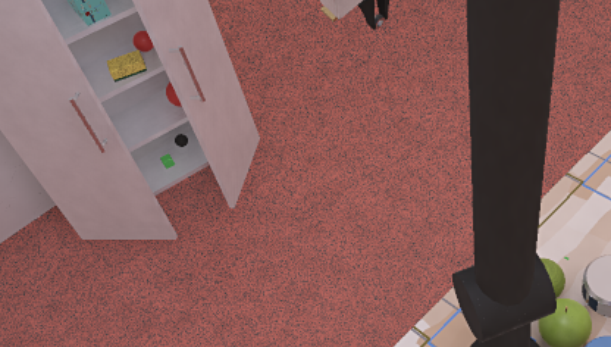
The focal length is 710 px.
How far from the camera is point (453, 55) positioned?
7.728 feet

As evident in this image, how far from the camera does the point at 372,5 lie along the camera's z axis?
838mm

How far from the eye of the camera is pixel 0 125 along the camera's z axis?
1.82m

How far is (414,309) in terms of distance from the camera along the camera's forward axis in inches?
67.64

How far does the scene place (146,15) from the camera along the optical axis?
1.64 meters

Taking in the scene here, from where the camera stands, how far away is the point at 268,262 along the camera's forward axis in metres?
1.93

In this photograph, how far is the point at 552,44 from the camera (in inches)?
18.30

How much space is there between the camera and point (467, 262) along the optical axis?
1.78 meters
